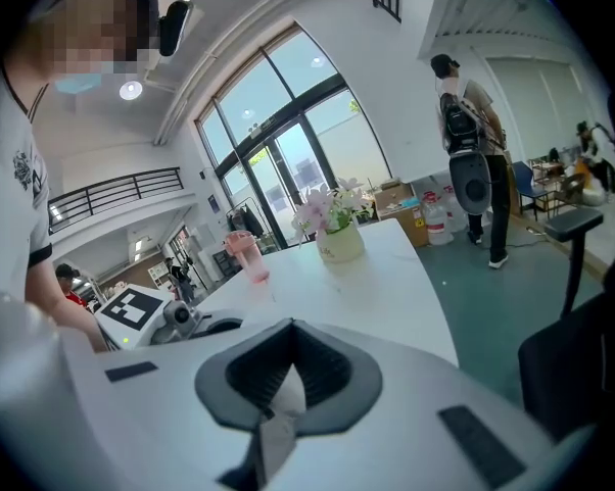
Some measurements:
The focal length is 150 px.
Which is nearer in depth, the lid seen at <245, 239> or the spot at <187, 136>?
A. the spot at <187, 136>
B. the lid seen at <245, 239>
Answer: B.
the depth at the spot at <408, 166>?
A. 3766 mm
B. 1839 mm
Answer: B.
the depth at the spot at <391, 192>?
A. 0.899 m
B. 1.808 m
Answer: B.
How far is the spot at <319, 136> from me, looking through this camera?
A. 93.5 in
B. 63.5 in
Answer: A.
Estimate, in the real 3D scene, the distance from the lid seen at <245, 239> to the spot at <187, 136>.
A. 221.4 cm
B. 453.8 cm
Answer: B.
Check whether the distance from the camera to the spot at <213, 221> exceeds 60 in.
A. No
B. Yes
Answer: B.
